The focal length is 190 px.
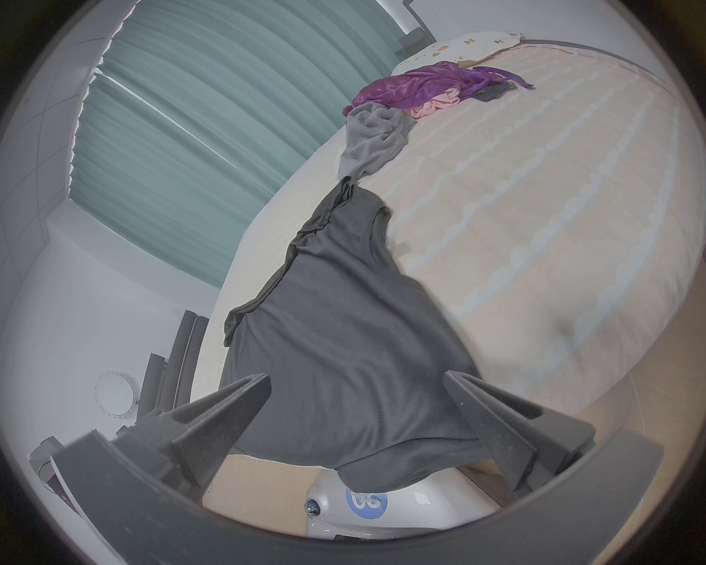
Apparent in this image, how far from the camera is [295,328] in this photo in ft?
0.974

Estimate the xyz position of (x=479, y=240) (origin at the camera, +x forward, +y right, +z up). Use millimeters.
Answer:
(166, 127, 42)

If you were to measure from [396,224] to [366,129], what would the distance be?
0.831 ft

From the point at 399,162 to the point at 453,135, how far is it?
4.47 inches

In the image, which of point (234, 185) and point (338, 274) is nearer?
point (338, 274)

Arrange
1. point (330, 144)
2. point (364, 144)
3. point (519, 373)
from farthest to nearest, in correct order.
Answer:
point (330, 144) → point (364, 144) → point (519, 373)

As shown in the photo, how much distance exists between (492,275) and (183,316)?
2706 mm

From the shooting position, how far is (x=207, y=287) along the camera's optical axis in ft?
7.156

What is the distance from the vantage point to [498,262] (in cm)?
14.5

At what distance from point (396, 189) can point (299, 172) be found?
3.401ft

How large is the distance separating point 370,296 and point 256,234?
3.164 feet

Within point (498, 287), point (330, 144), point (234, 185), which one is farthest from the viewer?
point (234, 185)

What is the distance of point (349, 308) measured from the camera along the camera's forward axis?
0.771ft

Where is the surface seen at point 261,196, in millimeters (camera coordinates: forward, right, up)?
(1554, -837, 795)

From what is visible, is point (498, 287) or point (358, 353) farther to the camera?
point (358, 353)

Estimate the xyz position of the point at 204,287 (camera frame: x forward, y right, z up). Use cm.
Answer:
(214.5, -197.6, -6.0)

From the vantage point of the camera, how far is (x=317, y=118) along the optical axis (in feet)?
3.808

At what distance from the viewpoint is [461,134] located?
0.248 meters

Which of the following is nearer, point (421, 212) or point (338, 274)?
point (421, 212)

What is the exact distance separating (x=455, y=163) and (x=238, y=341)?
583mm

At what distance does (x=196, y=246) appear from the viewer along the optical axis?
5.873ft

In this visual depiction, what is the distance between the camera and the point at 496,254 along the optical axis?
0.149 m

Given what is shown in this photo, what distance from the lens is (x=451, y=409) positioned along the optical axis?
0.368 feet
